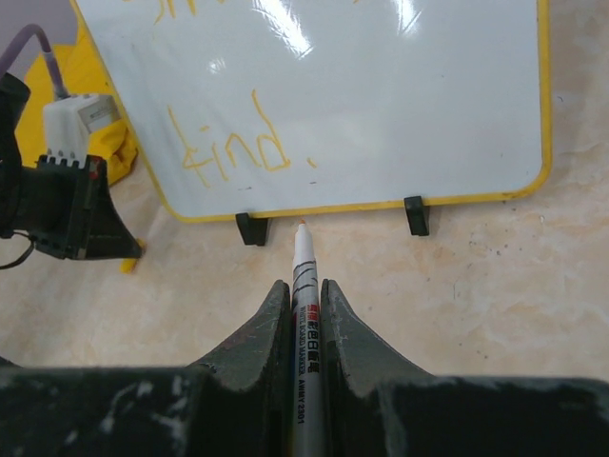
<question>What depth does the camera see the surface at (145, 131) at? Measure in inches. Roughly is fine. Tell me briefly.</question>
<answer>The distance between the lens and the surface at (145, 131) is 15 inches.</answer>
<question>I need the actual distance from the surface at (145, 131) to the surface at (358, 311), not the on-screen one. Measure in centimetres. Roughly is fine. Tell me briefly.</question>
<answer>The Euclidean distance from the surface at (145, 131) to the surface at (358, 311) measures 25 centimetres.</answer>
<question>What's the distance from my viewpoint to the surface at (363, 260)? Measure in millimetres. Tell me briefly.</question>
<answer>From where the picture was taken, the surface at (363, 260) is about 348 millimetres away.</answer>
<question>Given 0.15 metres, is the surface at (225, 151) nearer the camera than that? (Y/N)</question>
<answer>N.</answer>
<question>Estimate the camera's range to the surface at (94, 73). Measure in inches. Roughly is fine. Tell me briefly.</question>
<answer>The estimated depth of the surface at (94, 73) from the camera is 23 inches.</answer>
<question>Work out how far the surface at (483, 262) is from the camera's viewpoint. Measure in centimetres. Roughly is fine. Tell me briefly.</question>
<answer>The range from the camera to the surface at (483, 262) is 30 centimetres.</answer>
